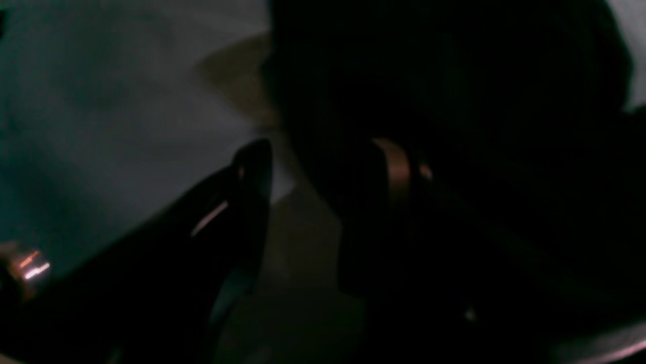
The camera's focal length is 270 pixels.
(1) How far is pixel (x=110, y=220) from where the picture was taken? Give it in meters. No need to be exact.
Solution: 0.12 meters
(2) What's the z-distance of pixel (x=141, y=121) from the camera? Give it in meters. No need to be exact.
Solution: 0.12 meters
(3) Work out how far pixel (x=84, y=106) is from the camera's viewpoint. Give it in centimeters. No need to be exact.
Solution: 12 centimeters
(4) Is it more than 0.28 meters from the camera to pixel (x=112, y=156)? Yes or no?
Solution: no
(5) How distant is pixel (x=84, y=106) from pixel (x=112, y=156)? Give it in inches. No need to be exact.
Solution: 1 inch
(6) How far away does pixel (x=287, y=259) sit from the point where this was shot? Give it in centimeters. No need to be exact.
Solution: 11 centimeters
